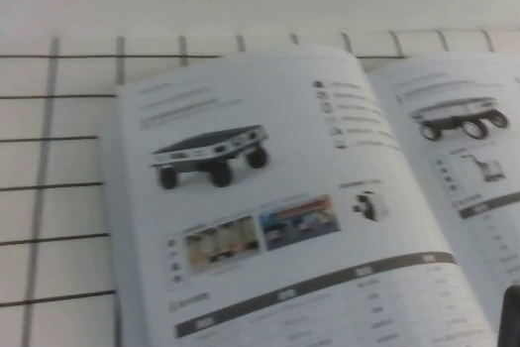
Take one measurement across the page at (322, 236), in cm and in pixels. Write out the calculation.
Actual size ≈ 18.6 cm
Edges: (138, 261), (435, 221)
Size in pixels = √((435 - 138)² + (261 - 221)²) = 300 px
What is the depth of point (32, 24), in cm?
41.7
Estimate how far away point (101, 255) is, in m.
0.354
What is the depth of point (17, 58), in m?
0.428
